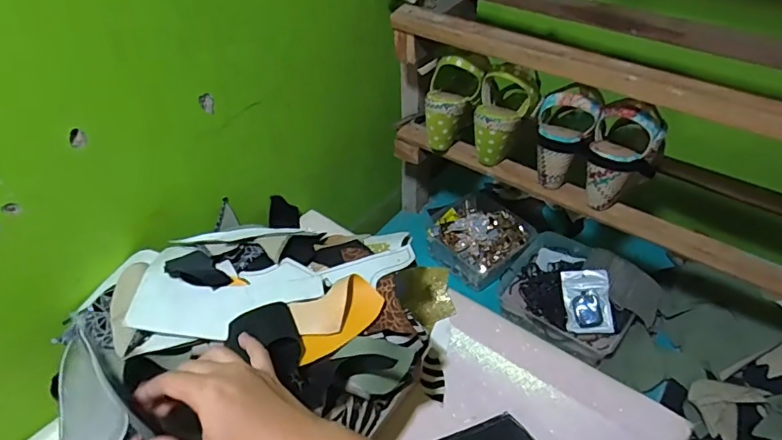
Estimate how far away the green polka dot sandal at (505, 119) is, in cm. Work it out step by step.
Edge pixels: (516, 64), (489, 166)
Physical size ≈ 15.5 cm
Size in pixels = √((516 - 489)² + (166 - 64)²) = 106 px
Focal length ≈ 500 px
Depth = focal length × physical size / size in pixels = 500 × 15.5 / 106 = 73.1 cm
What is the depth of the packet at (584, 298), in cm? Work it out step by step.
Edge pixels: (587, 269), (587, 334)
Physical size ≈ 10.2 cm
Size in pixels = 334 - 269 = 65 px
Depth = focal length × physical size / size in pixels = 500 × 10.2 / 65 = 78.5 cm
